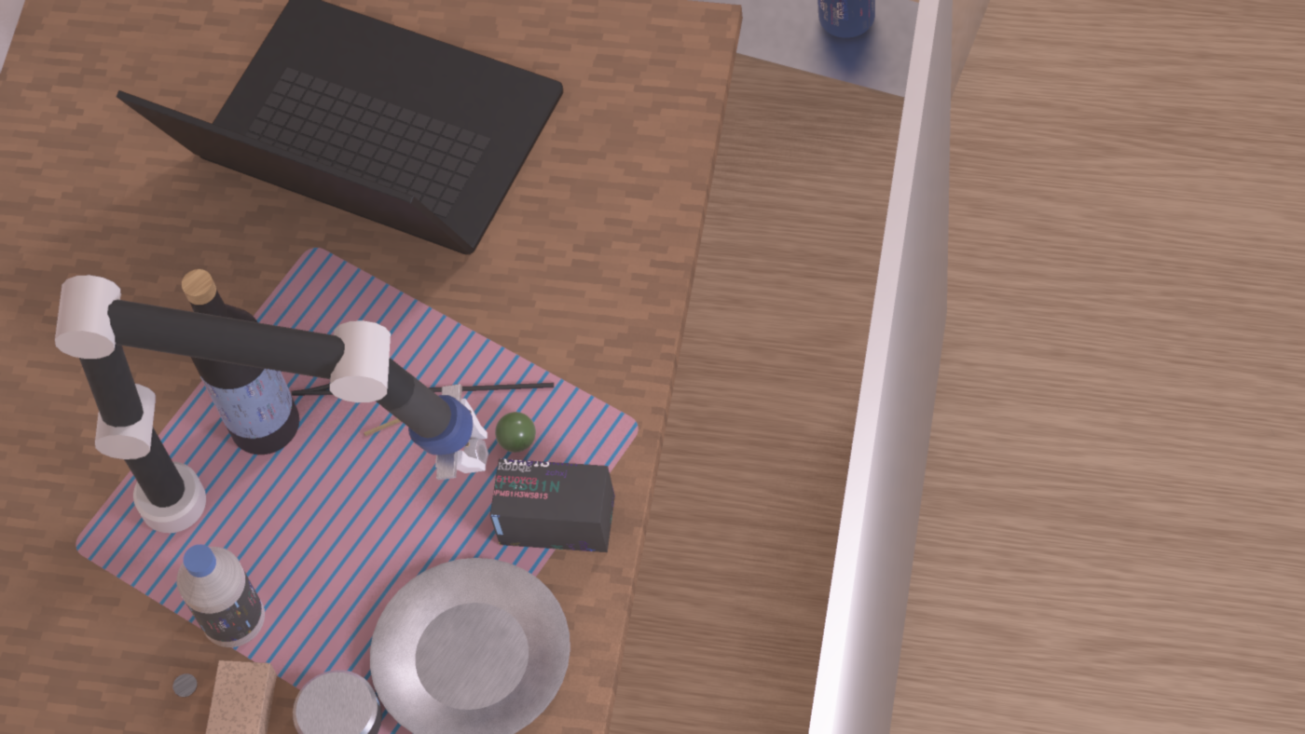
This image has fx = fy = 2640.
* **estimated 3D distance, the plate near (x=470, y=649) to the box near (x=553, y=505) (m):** 0.17
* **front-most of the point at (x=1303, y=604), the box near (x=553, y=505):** box near (x=553, y=505)
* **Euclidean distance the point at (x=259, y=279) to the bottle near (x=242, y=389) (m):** 0.26
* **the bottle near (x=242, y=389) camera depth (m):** 2.68
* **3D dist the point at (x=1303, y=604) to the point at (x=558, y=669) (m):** 1.16
